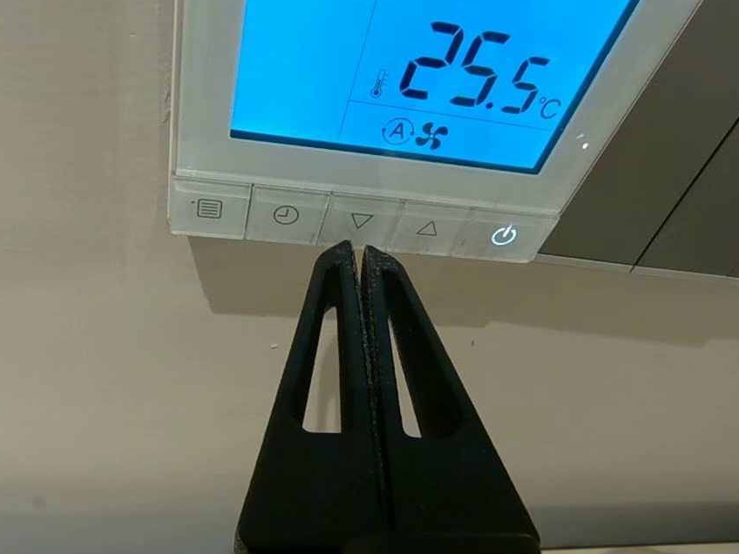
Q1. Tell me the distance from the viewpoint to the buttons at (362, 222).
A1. 12.7 centimeters

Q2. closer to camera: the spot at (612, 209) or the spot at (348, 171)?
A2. the spot at (348, 171)

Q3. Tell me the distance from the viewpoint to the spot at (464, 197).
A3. 12.8 centimeters

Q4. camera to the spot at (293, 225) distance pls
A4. 12.4 centimeters

